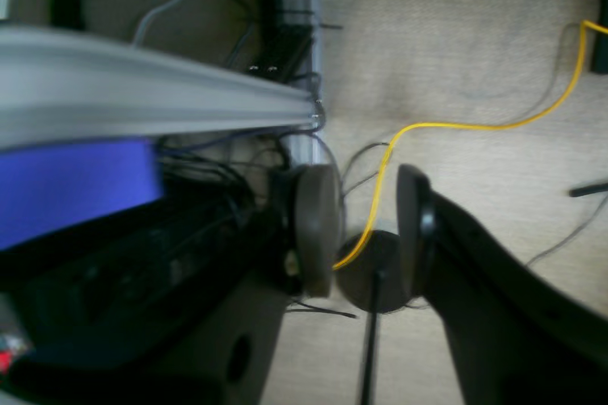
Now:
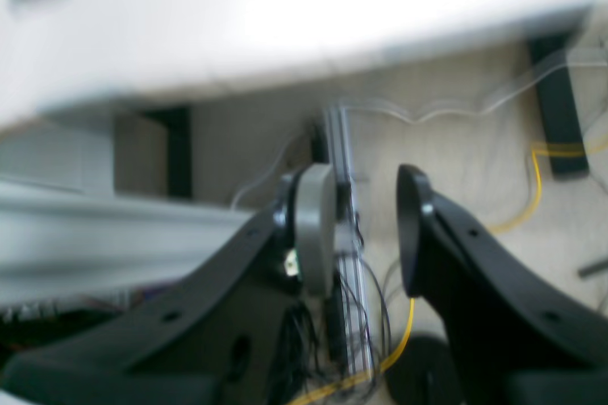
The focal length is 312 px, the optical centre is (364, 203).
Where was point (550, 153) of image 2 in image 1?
[601, 29]
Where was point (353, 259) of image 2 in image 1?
[309, 138]
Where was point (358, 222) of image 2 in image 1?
[320, 90]
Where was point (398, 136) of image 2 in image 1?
out of view
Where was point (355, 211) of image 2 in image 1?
[317, 72]
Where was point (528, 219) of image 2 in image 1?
[537, 119]
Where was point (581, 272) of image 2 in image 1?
[573, 192]
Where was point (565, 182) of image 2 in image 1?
[603, 75]
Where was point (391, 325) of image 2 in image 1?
[347, 219]
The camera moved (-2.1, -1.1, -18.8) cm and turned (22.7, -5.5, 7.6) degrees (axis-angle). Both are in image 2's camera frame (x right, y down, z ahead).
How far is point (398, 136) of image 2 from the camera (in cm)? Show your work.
Same point in image 1: out of view, so can't triangulate
Estimated depth ≈ 91.4 cm
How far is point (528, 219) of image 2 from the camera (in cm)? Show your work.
Same point in image 1: (537, 119)
Lens distortion: small
With the camera's turn undone = (537, 119) rotated by (-22.7, 5.5, -7.6) degrees = (565, 219)
Shift in x = 565 - 528 = 37 px
Pixels from centre = 565 - 364 = 201 px
Depth = (focal length · move right - pixels from centre · move ahead) / shift = (312 · (-2.1) - 201 · (-18.8)) / 37 = (-655.2 - (-3778.8)) / 37 = 3123.6 / 37 = 84.4 cm
